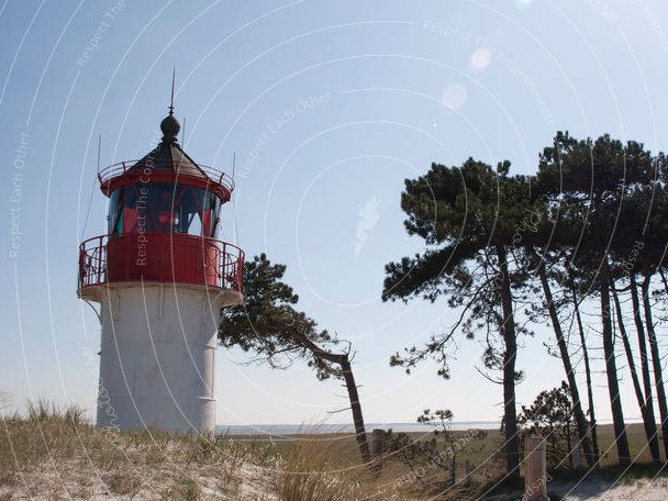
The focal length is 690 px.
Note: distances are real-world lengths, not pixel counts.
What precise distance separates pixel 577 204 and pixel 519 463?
8.79 m

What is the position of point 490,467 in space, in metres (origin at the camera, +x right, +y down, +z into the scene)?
(5.68, 7.87, 24.55)

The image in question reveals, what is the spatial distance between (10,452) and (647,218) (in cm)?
1972

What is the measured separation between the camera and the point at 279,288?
23.6 meters

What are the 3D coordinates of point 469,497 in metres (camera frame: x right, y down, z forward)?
(1.93, 3.51, 9.64)

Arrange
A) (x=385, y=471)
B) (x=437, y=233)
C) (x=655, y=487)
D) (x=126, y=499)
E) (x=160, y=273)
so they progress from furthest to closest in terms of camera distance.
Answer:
1. (x=437, y=233)
2. (x=655, y=487)
3. (x=160, y=273)
4. (x=385, y=471)
5. (x=126, y=499)

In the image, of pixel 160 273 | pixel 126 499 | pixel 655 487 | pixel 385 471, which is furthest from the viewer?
pixel 655 487

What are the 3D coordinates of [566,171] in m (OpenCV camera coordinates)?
(8.36, -2.83, 24.32)

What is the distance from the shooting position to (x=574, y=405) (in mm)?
23689

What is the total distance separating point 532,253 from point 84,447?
1764 centimetres

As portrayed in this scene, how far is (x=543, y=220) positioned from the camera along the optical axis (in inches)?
867

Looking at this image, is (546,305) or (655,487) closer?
(655,487)

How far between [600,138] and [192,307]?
17176 mm

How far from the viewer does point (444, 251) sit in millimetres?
22558

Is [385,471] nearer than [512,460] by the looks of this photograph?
Yes

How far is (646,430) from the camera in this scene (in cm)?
2375

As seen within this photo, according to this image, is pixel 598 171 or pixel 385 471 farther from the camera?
pixel 598 171

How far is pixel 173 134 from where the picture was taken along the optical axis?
15.7 m

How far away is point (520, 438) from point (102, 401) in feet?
48.3

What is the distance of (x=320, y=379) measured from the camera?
75.5ft

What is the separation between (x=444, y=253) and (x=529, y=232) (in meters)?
2.83

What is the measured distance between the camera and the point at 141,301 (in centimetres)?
1398

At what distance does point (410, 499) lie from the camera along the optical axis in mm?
7970
